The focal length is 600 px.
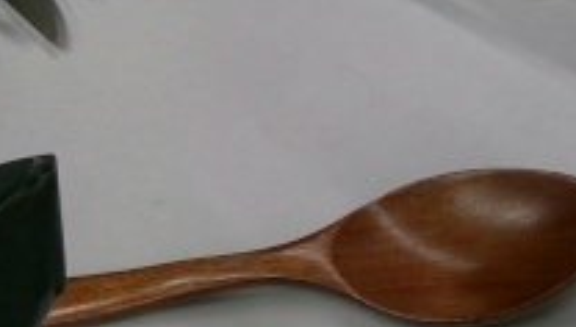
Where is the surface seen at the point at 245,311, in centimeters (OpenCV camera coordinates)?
(-1.1, 3.8, 15.7)

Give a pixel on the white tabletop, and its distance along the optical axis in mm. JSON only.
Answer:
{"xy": [256, 76], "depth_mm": 214}

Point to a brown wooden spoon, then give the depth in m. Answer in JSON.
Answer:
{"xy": [422, 250], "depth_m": 0.147}

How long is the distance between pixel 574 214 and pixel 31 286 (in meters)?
0.118

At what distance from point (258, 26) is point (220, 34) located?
0.61 inches

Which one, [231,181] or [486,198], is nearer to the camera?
[486,198]

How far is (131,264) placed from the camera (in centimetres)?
17.2

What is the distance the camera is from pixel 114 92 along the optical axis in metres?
0.220

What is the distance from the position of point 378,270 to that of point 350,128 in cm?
5.6

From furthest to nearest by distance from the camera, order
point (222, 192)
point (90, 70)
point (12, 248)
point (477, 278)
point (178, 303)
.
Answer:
point (90, 70)
point (222, 192)
point (178, 303)
point (477, 278)
point (12, 248)

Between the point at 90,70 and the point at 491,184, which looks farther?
the point at 90,70

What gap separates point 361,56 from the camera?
0.692ft

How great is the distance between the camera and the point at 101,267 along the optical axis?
173 millimetres

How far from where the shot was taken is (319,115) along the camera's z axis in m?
0.197

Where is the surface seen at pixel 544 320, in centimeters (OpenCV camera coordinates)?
(6.0, 3.7, 14.4)

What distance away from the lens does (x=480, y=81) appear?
7.67 inches

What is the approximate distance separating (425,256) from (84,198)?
0.108 metres

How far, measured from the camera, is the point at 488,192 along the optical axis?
0.490 feet

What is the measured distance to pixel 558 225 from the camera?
140 millimetres
